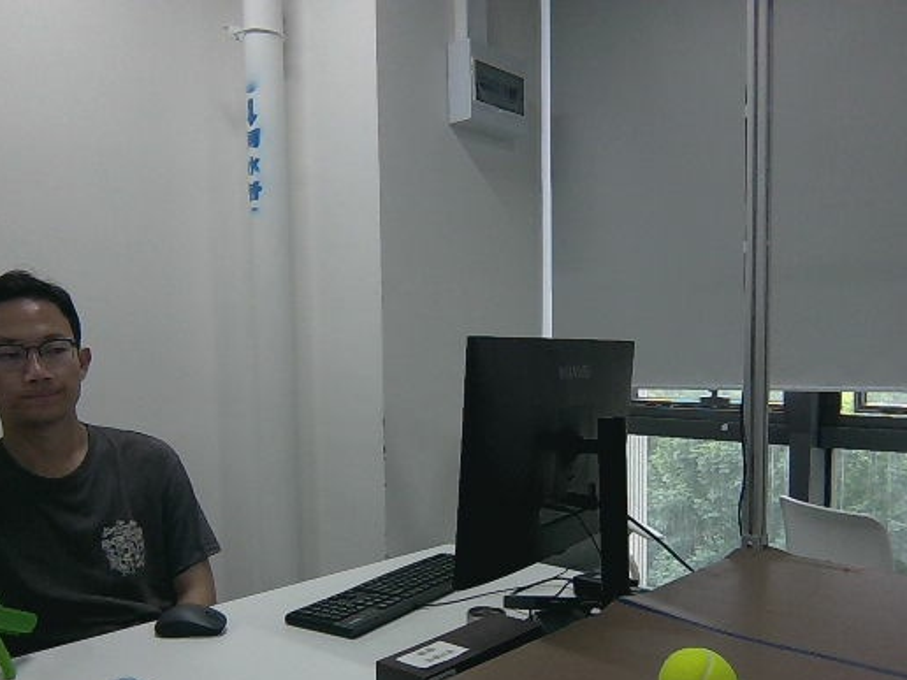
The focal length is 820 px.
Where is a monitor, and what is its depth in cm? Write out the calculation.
Pixel: (544, 399)
Edges: (541, 560), (551, 339)
Size in the image = √((551 − 541)² + (560 − 339)²) = 221 px
True size ≈ 31.4 cm
Depth = focal length × true size ÷ size in the image = 820 × 31.4 ÷ 221 = 116.5 cm
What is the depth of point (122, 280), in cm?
234.5
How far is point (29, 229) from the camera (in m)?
2.169
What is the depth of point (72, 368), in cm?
139.7
